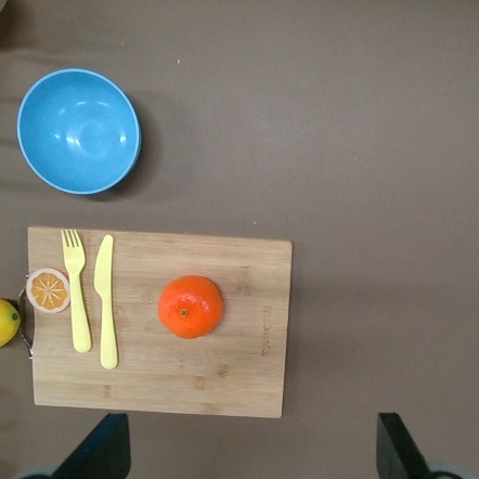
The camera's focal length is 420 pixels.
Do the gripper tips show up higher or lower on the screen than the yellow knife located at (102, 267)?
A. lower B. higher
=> A. lower
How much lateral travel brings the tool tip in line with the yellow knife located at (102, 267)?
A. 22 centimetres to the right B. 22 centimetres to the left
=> B. 22 centimetres to the left
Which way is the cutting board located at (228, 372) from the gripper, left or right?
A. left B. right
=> A. left
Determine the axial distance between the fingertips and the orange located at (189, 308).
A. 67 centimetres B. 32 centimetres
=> B. 32 centimetres
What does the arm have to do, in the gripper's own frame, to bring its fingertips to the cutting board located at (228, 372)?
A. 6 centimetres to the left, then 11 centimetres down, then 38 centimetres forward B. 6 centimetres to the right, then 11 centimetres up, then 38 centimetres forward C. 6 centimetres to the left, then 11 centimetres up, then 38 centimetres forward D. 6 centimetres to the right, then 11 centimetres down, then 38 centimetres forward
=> A. 6 centimetres to the left, then 11 centimetres down, then 38 centimetres forward
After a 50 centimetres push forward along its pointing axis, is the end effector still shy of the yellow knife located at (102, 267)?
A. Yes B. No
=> B. No
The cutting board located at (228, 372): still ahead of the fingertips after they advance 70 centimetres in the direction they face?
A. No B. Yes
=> A. No
